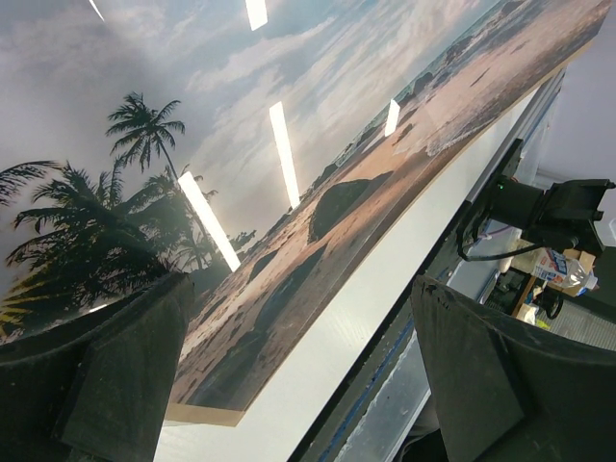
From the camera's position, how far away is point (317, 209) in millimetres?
211

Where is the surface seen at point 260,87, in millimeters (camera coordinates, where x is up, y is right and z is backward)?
(58, -19, -149)

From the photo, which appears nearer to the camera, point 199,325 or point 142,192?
point 142,192

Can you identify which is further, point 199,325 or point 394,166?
point 394,166

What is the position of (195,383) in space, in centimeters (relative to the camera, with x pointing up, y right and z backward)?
(-8.0, -6.0, -20.0)

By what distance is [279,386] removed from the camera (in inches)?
11.10

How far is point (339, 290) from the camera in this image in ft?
0.927

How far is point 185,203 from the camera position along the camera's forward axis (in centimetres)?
14.7

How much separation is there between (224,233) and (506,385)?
4.89 inches

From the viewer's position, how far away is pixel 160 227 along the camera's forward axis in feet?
0.471

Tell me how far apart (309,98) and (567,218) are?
1.425 feet

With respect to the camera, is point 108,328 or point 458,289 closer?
point 108,328

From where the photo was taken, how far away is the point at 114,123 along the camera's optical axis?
0.379ft

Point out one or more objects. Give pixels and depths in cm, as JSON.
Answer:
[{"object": "brown board", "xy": [205, 415], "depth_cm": 22.0}]

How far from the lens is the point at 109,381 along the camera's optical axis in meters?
0.086

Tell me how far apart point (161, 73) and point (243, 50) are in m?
0.033

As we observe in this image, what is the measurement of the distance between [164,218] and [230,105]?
0.162 feet

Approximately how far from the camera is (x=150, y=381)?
10.9 centimetres
